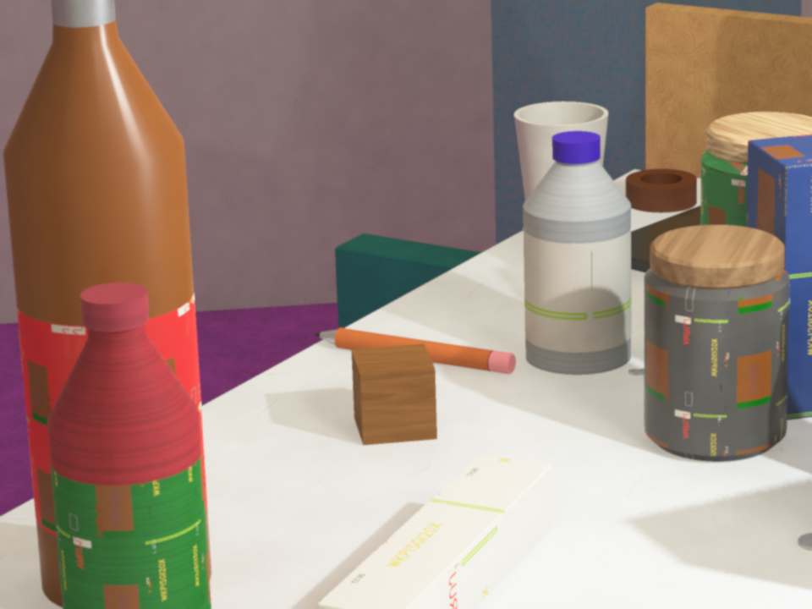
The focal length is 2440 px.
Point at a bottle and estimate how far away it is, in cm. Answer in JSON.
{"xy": [577, 263], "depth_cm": 150.2}
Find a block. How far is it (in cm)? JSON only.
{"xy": [394, 394], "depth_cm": 142.2}
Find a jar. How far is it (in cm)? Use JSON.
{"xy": [716, 342], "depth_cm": 136.0}
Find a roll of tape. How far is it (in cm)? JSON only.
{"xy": [661, 190], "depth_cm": 183.6}
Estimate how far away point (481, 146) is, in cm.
423.7
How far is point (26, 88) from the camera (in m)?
4.124
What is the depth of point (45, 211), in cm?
116.4
